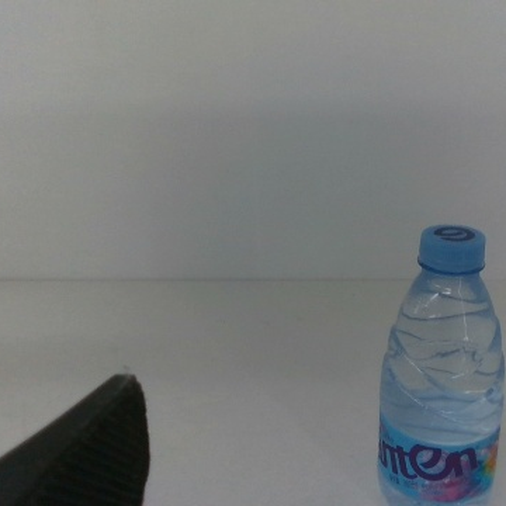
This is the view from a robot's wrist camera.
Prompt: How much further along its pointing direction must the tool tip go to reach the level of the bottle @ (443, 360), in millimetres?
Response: 170 millimetres

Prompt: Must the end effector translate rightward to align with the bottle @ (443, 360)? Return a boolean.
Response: true

